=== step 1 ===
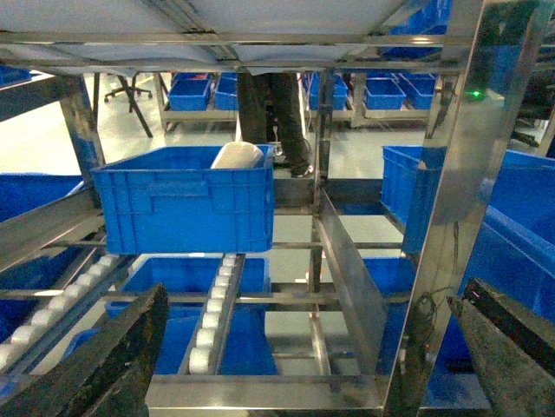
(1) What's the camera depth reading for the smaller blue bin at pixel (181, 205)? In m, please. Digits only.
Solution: 0.628
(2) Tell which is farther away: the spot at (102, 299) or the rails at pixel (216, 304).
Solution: spot at (102, 299)
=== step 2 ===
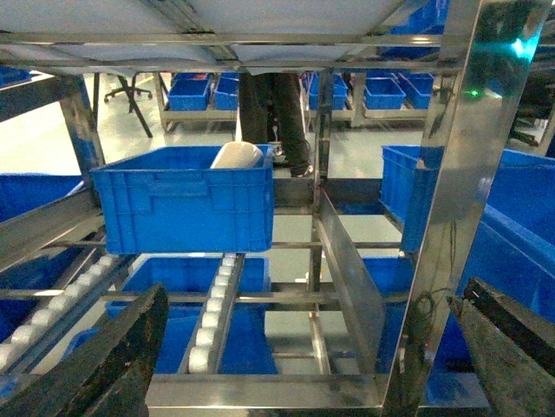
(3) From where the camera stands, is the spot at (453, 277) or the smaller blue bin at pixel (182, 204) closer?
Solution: spot at (453, 277)
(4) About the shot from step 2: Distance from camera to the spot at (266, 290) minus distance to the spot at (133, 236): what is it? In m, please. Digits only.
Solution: 0.394
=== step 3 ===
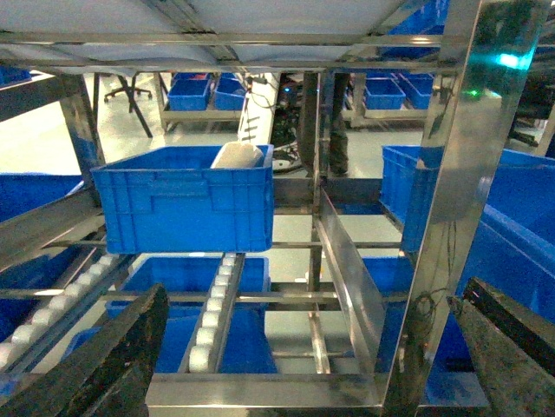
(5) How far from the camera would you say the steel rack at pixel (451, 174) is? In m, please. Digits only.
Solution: 0.230
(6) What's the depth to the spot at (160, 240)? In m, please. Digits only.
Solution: 0.657
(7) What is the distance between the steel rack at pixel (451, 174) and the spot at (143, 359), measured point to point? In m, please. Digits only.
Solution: 0.213
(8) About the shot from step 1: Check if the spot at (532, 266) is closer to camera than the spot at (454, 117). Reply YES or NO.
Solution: NO
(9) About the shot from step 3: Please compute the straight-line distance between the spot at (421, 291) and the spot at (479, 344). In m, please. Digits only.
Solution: 0.193
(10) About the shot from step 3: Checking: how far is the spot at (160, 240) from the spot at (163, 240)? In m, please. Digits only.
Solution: 0.005
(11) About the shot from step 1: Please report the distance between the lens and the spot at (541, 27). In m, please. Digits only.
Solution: 0.190
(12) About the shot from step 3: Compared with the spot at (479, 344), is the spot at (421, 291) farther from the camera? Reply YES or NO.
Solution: YES
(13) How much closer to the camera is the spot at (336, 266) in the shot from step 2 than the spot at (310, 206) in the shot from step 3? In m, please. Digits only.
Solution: 0.354
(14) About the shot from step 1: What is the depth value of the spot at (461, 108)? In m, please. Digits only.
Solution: 0.210
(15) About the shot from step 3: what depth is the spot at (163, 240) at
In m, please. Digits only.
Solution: 0.657
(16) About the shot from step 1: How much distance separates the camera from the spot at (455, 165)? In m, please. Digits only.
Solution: 0.226
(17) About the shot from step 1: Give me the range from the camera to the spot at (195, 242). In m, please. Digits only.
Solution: 0.659
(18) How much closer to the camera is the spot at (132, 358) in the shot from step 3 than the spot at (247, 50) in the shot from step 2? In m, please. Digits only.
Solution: 0.458
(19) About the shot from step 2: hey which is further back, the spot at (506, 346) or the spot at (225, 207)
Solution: spot at (225, 207)
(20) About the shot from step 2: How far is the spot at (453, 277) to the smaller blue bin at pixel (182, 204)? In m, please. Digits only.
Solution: 0.480
